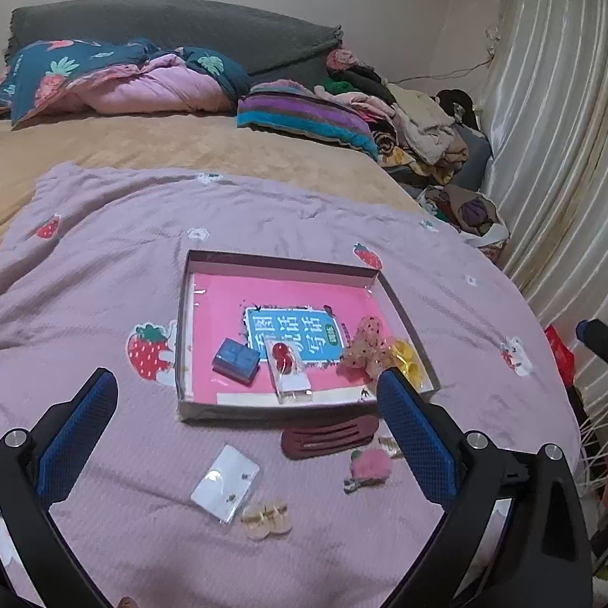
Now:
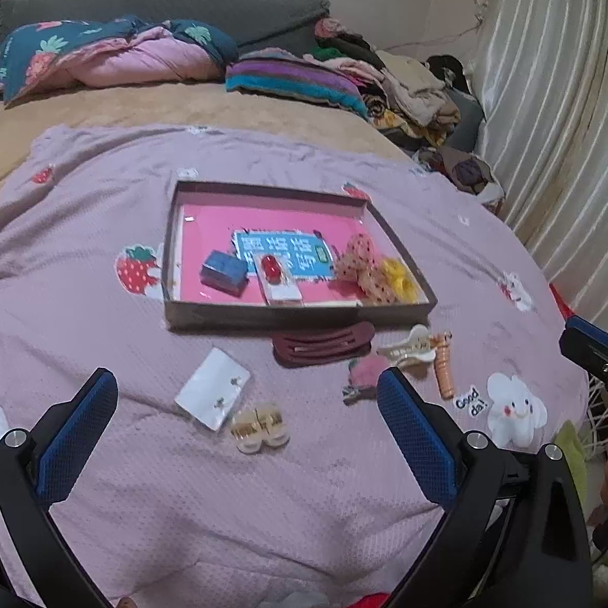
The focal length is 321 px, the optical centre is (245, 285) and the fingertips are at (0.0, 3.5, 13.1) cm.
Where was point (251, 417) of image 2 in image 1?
[259, 510]
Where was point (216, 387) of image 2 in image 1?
[228, 483]
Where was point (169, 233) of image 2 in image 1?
[180, 315]
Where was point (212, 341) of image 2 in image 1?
[224, 435]
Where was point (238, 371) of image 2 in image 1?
[248, 466]
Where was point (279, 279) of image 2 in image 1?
[290, 368]
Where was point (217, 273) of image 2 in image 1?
[228, 364]
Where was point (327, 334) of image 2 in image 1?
[333, 425]
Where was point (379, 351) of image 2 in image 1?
[381, 440]
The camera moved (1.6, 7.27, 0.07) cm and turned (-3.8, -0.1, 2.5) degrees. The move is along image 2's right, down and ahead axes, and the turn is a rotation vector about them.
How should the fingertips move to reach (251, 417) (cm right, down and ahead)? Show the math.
Match in image 1: (259, 510)
Lens distortion: too large to triangulate
Depth ≈ 23.2 cm
Right of the camera ≈ 0.4 cm
Down from the camera ≈ 10.1 cm
Offset = (right, down, depth) - fingertips = (0.4, 10.1, 23.2) - (0.0, 3.5, 13.1) = (0.4, 6.6, 10.1) cm
Between the fingers? no
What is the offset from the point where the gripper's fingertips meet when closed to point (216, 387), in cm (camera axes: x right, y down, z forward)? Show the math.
Match in image 1: (228, 483)
Lens distortion: too large to triangulate
Depth ≈ 24.8 cm
Right of the camera ≈ -2.3 cm
Down from the camera ≈ 8.1 cm
Offset = (right, down, depth) - fingertips = (-2.3, 8.1, 24.8) - (0.0, 3.5, 13.1) = (-2.3, 4.6, 11.7) cm
Between the fingers? no
